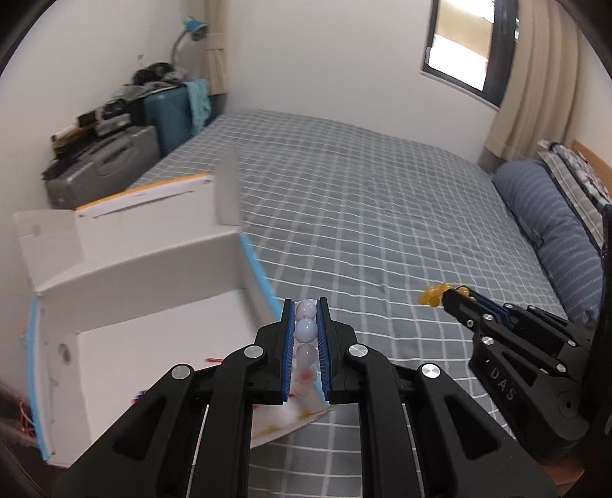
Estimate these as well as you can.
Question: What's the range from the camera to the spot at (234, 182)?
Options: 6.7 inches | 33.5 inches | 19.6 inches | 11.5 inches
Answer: 11.5 inches

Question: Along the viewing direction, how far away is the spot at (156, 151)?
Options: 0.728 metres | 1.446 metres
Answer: 0.728 metres

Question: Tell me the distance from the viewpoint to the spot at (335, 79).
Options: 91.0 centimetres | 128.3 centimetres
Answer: 91.0 centimetres

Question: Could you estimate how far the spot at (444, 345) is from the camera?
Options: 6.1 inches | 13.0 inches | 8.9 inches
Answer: 13.0 inches

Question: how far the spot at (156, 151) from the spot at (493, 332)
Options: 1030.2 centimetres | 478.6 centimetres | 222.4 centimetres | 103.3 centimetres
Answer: 103.3 centimetres

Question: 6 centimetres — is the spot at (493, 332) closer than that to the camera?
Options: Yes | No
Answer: No

